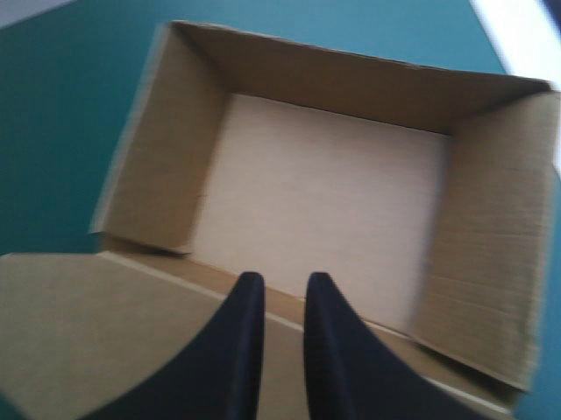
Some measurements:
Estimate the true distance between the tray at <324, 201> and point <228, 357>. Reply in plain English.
The tray at <324, 201> and point <228, 357> are 322 millimeters apart.

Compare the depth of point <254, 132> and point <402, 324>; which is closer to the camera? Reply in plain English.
Comparing point <254, 132> and point <402, 324>, the smaller distance from the camera belongs to point <402, 324>.

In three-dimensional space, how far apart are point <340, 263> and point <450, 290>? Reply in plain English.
Taking depth into account, point <340, 263> and point <450, 290> are 94 millimeters apart.

